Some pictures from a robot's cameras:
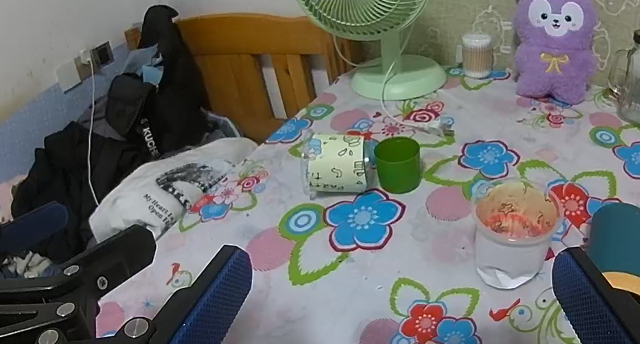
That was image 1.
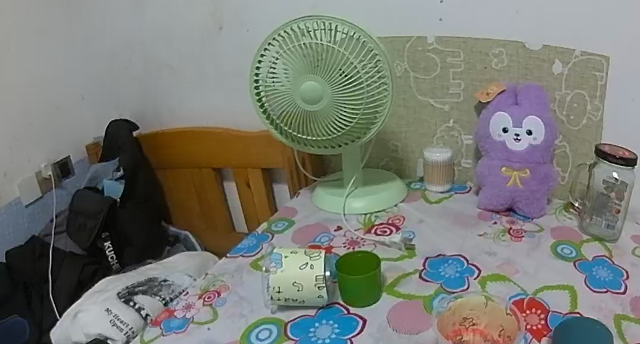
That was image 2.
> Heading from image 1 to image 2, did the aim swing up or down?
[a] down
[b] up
[b] up
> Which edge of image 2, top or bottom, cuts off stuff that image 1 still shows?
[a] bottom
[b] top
[a] bottom
